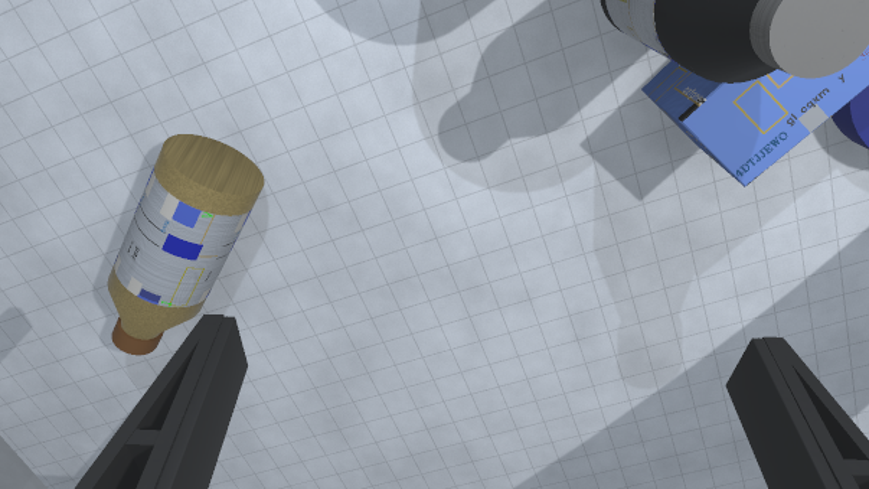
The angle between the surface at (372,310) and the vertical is 90 deg.
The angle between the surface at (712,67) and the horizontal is 67 deg.
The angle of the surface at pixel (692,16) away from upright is 23 deg.
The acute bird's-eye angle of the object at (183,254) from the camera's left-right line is 59 deg.
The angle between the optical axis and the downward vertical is 27 deg.
